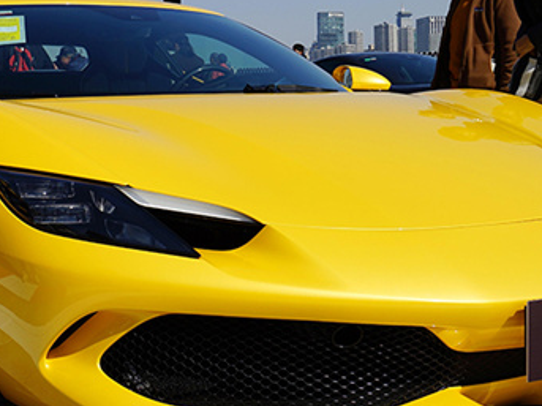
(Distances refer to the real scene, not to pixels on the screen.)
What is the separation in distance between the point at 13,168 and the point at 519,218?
1.07 meters

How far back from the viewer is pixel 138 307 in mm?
1753

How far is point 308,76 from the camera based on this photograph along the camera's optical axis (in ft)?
10.7

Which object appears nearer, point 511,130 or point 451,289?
point 451,289

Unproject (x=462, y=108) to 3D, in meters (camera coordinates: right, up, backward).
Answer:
(0.57, 0.29, -2.90)

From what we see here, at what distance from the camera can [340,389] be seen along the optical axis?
1844 millimetres

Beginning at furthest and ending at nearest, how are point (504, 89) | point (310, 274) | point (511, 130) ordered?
1. point (504, 89)
2. point (511, 130)
3. point (310, 274)

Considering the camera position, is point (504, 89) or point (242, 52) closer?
point (242, 52)

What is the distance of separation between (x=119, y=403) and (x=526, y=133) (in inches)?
57.0

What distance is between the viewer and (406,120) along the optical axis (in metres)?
2.59

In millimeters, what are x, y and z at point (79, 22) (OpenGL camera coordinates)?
(-637, 600, -3113)

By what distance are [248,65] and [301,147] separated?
102cm

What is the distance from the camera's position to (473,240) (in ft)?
6.39

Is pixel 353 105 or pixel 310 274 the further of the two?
pixel 353 105

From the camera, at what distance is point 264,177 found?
2.03 metres

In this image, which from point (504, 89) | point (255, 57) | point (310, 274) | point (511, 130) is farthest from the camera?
point (504, 89)

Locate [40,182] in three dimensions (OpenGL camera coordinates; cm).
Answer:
(-47, 4, -192)

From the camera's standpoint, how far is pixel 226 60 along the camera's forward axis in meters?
3.18

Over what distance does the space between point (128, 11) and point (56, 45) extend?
0.42 m

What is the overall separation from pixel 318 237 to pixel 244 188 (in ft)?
0.67

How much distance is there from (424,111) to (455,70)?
2153 millimetres

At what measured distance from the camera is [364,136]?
7.82 ft

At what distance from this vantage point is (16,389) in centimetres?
192
